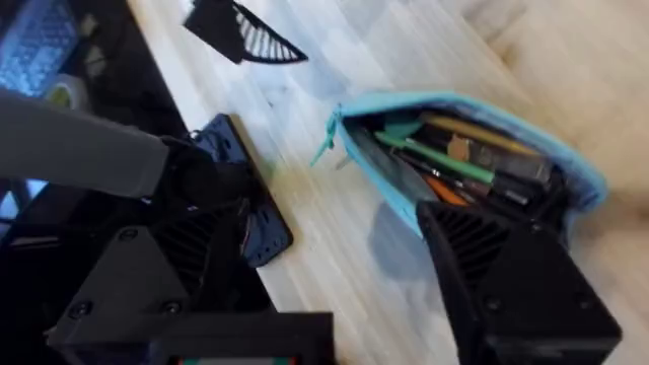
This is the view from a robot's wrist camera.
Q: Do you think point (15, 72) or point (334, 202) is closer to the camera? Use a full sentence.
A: Of point (15, 72) and point (334, 202), the lower depth value goes to point (334, 202).
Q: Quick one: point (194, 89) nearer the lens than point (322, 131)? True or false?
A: false
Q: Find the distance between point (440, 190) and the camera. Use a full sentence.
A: Point (440, 190) is at a depth of 13.3 inches.
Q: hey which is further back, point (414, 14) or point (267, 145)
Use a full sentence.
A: As for point (414, 14) and point (267, 145), the farther away is point (267, 145).
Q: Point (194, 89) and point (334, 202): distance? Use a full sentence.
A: distance from point (194, 89) to point (334, 202) is roughly 10.8 inches
